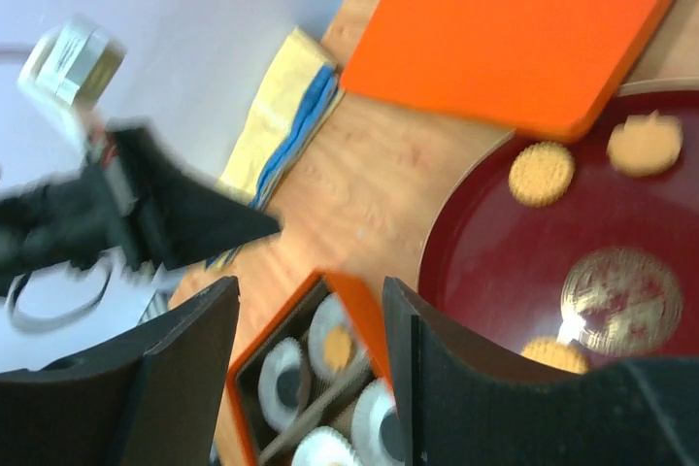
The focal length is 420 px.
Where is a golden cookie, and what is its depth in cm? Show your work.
Position in the image: (540, 177)
Edges: (520, 153), (562, 195)
Size in pixels = sqrt((562 - 520)^2 + (195 - 153)^2) = 59 px
Physical size: about 4.9 cm
Distance from the camera = focal length * physical size / size in pixels = 420 * 4.9 / 59 = 34.9 cm
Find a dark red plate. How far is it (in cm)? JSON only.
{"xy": [628, 249], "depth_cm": 29.2}
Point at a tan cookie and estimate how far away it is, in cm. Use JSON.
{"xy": [646, 140], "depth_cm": 28.7}
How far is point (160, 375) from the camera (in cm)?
7.9
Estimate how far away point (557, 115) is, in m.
0.310
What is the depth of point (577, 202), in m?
0.323
